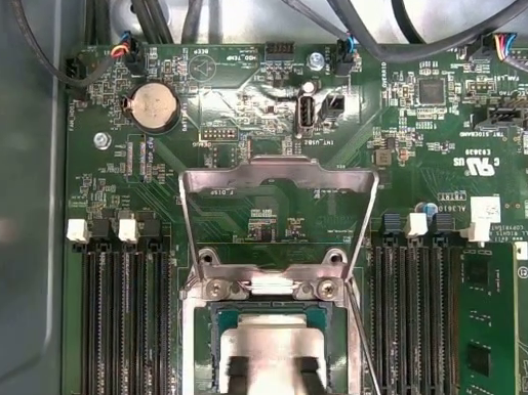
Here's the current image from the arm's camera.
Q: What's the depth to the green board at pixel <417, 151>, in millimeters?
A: It's roughly 179 millimeters from the lens.
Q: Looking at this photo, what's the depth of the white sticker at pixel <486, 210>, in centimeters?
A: Roughly 17.7 centimeters from the viewpoint.
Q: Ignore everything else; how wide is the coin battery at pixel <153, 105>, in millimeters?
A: Something like 22 millimeters.
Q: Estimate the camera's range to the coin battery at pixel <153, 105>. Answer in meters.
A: 0.174 meters, roughly.
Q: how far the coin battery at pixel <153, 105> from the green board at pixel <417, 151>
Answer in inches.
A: 4.6 inches
